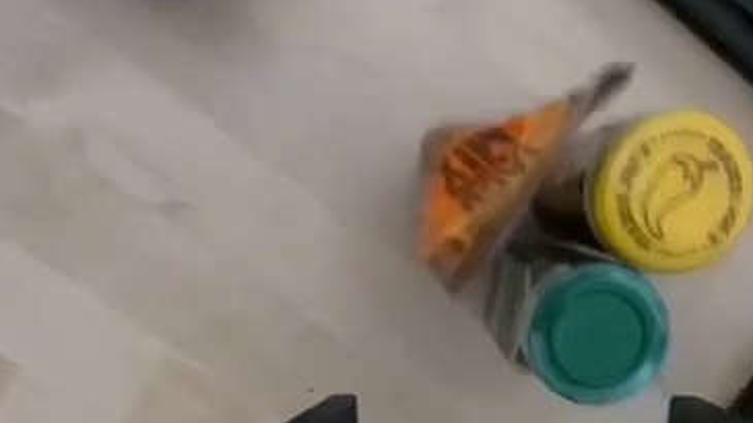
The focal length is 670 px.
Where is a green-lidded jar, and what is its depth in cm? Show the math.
Position in the image: (576, 312)
Edges: (554, 390), (596, 261)
Span in pixels = √((596 − 554)² + (390 − 261)²) = 136 px
True span ≈ 4.1 cm
Depth = focal length × true span / span in pixels = 670 × 4.1 / 136 = 20.2 cm
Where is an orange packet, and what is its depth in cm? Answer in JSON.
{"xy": [489, 164], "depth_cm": 24.0}
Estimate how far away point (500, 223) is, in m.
0.197
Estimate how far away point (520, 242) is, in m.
0.300
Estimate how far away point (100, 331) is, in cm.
29.9
